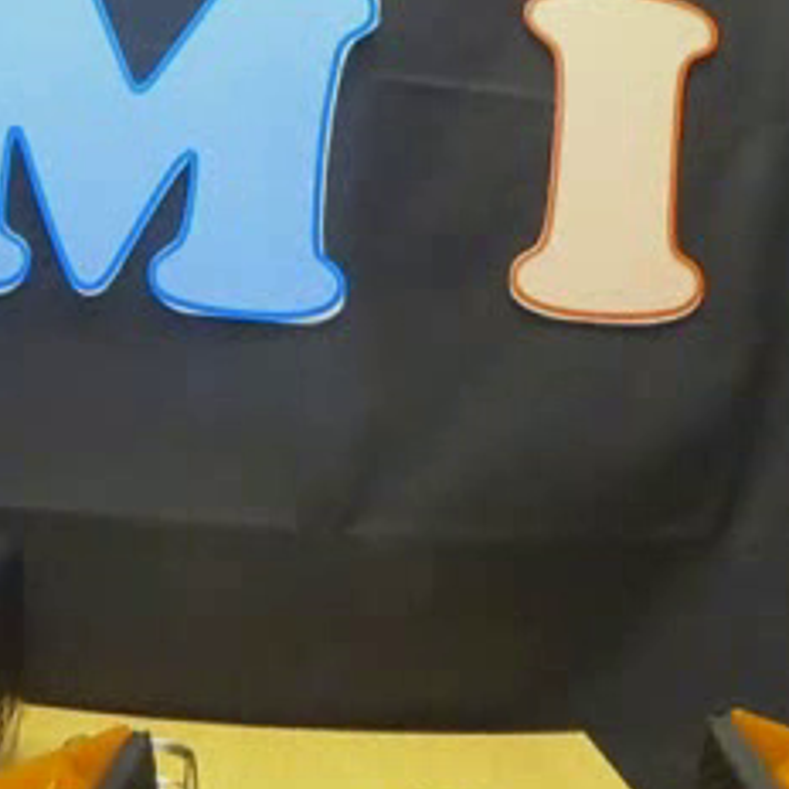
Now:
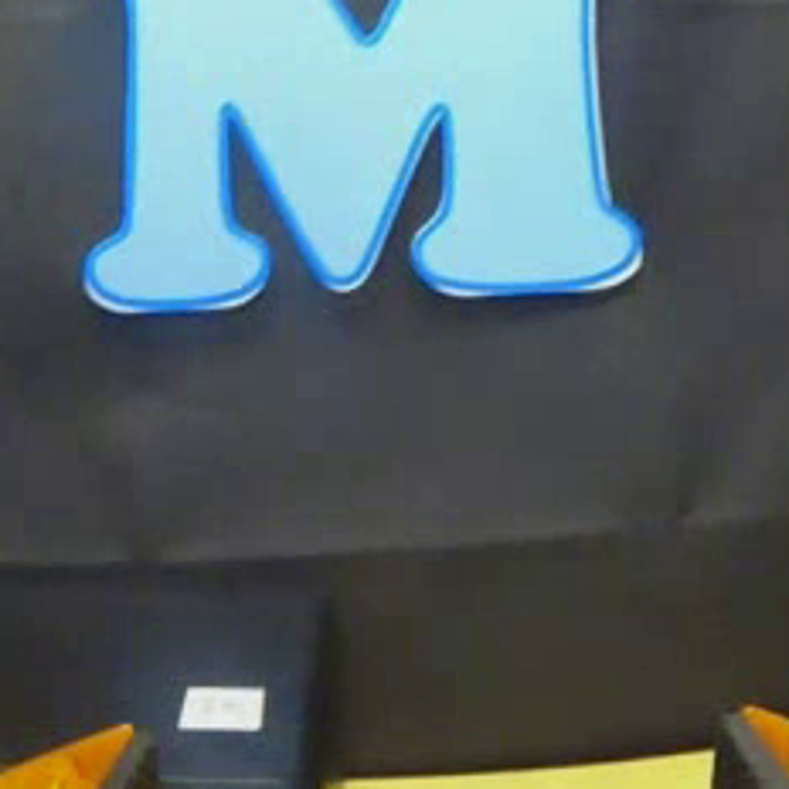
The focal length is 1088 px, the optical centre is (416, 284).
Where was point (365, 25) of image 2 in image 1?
[140, 75]
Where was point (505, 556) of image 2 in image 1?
[182, 536]
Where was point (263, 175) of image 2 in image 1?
[35, 189]
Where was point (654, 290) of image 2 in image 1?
[351, 331]
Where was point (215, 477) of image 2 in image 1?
out of view
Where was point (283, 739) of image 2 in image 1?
out of view
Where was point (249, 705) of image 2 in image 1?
out of view
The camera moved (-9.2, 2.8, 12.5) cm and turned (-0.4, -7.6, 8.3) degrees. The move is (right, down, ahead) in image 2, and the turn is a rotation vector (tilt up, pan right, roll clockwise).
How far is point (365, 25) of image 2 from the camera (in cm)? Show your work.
Same point in image 1: (140, 75)
Lens distortion: too large to triangulate
Estimated depth ~ 66.7 cm
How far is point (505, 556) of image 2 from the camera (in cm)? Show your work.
Same point in image 1: (182, 536)
Lens distortion: too large to triangulate
Estimated depth ~ 65.5 cm
